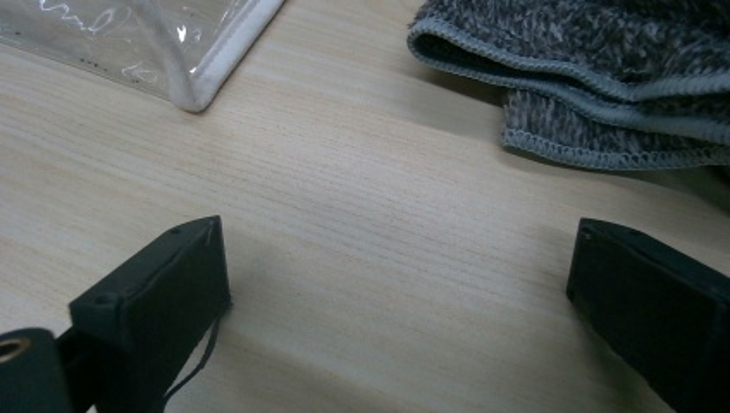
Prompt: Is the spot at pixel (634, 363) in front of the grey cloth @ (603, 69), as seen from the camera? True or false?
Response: True

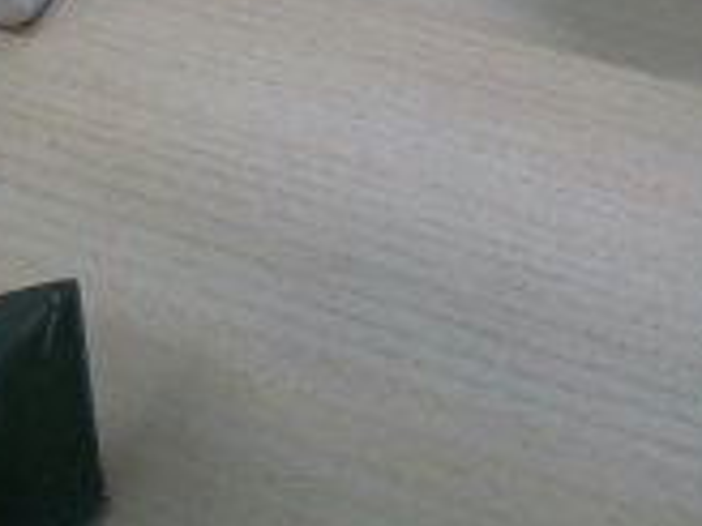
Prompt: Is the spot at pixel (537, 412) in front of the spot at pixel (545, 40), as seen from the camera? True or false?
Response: True

